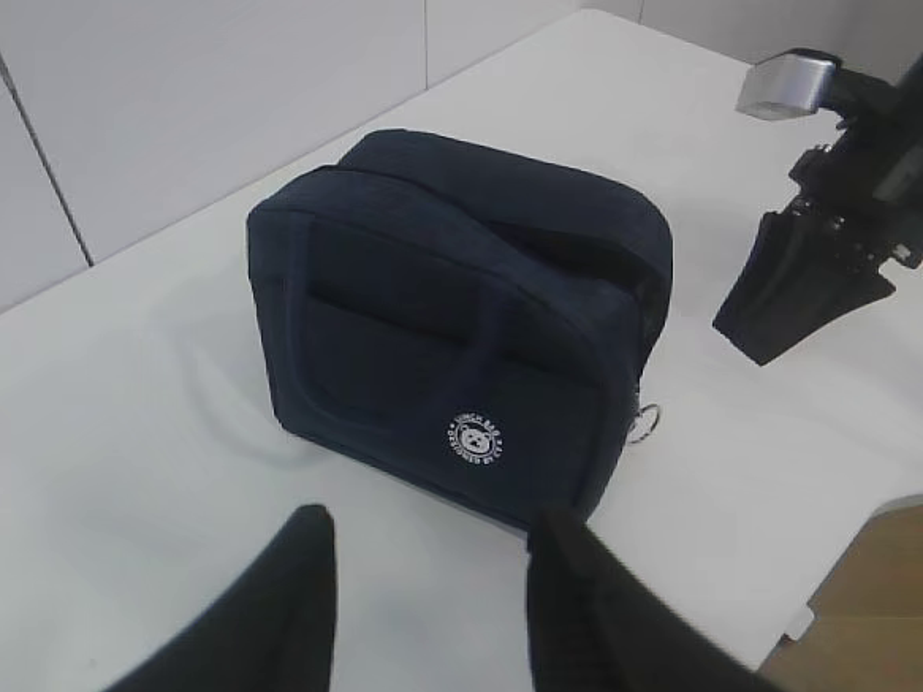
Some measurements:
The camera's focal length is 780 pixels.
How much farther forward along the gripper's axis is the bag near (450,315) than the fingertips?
approximately 25.5 centimetres

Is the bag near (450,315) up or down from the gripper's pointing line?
down

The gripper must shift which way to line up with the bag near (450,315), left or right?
right

